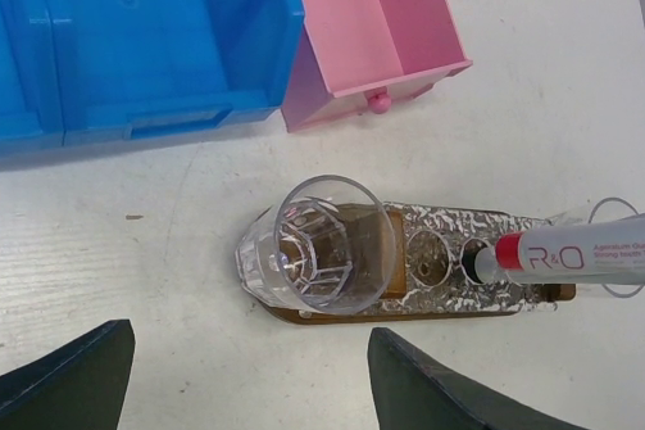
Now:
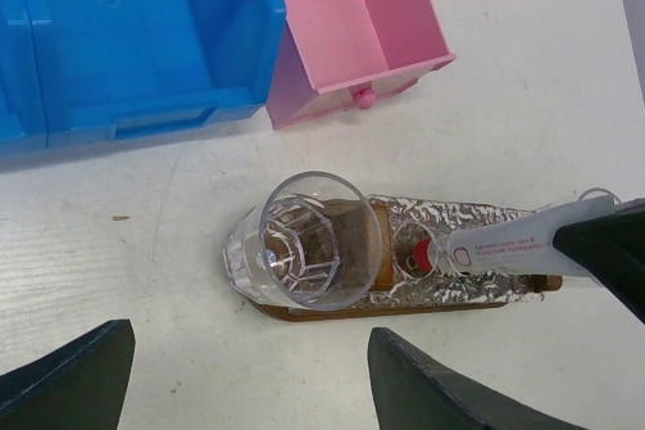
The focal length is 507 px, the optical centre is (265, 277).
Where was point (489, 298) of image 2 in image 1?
[501, 307]
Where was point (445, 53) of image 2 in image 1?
[461, 59]
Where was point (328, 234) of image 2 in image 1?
[342, 238]
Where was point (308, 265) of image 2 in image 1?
[320, 268]
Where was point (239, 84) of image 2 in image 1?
[255, 86]
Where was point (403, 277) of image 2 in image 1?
[416, 285]
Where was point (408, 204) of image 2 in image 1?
[422, 212]
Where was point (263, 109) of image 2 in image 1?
[278, 112]
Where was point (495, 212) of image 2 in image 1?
[509, 220]
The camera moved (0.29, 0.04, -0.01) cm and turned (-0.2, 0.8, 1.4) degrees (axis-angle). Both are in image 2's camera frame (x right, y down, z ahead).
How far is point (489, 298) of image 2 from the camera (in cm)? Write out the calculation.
Match in image 1: (501, 307)
Lens distortion: small
Corrected for the turn = (501, 307) rotated by (0.2, -0.8, -1.4) degrees = (493, 299)
Disparity in x = 493 - 489 = 4 px, too small to triangulate
Depth by eye ≈ 38.2 cm
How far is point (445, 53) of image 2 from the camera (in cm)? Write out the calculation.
Match in image 1: (461, 59)
Lens distortion: small
Corrected for the turn = (461, 59) rotated by (0.2, -0.8, -1.4) degrees = (448, 53)
Disparity in x = 448 - 445 = 3 px, too small to triangulate
Depth by eye ≈ 42.5 cm
